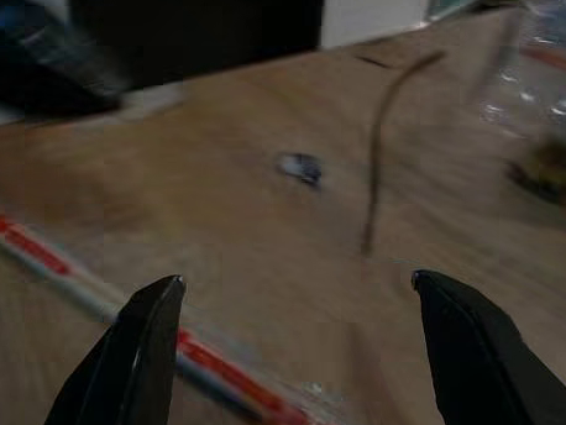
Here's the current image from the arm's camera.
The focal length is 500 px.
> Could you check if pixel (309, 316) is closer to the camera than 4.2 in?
No.
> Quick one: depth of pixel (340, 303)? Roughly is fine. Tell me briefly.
Approximately 7 in.
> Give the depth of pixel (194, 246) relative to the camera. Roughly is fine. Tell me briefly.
The depth is 8 in.
